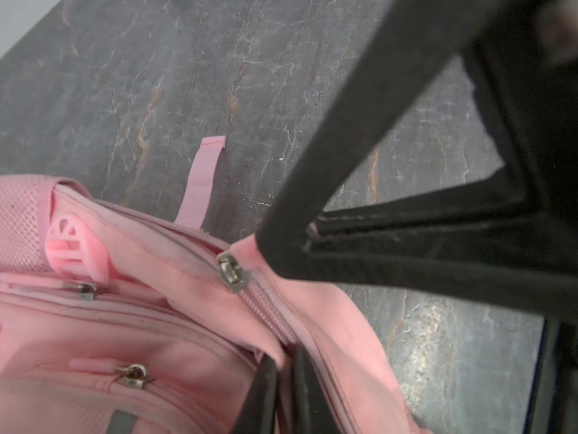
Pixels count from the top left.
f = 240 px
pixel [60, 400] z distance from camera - 102 millimetres.
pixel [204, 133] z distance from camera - 273 millimetres.
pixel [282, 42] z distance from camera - 309 millimetres.
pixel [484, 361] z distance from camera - 181 millimetres.
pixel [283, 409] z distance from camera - 73 millimetres.
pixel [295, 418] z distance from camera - 68 millimetres.
